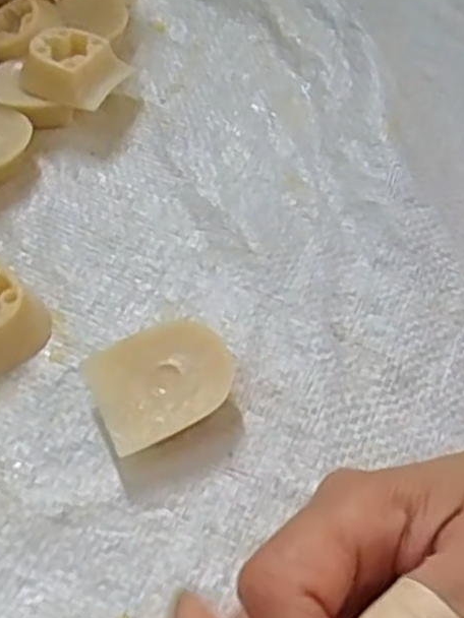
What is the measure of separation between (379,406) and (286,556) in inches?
4.71

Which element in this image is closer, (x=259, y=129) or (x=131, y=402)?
(x=131, y=402)

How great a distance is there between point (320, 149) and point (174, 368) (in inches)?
5.34

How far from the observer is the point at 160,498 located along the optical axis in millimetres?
267

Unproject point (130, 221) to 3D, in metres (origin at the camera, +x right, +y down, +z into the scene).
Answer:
(-0.043, -0.037, 0.327)

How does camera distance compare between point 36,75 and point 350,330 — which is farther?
point 36,75

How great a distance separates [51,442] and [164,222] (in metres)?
0.102

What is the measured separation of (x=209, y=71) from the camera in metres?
0.378

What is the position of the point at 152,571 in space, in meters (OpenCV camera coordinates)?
(-0.024, 0.081, 0.253)

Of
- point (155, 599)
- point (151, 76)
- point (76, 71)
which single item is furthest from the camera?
point (151, 76)

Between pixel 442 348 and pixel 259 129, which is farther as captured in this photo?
pixel 259 129

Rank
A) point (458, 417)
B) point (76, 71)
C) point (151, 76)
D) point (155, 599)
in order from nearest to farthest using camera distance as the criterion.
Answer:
point (155, 599) → point (458, 417) → point (76, 71) → point (151, 76)

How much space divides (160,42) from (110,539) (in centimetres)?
24.9

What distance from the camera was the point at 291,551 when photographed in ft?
0.561

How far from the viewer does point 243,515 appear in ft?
0.856

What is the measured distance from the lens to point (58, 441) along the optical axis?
0.276 meters

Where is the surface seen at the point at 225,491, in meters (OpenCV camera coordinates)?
(-0.002, 0.060, 0.266)

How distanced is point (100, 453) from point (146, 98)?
6.92 inches

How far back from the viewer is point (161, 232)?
12.77 inches

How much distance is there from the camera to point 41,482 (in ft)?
0.880

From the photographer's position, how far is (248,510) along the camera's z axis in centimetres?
26.2

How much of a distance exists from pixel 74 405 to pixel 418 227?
0.500 ft

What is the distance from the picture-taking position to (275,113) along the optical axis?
14.19 inches
